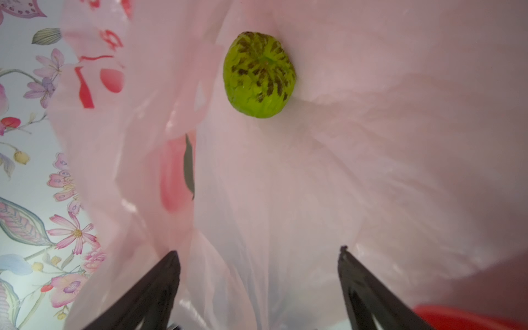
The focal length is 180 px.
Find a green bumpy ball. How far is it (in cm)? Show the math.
Pixel: (259, 74)
Opposite edges: (223, 65), (294, 85)
Apparent size = sqrt((294 - 223)^2 + (85 - 65)^2) = 74 px
Physical size: about 6.4 cm
Depth = focal length * physical size / apparent size = 180 * 6.4 / 74 = 15.6 cm
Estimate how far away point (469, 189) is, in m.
0.103
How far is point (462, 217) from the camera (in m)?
0.110
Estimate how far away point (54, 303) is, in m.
0.442
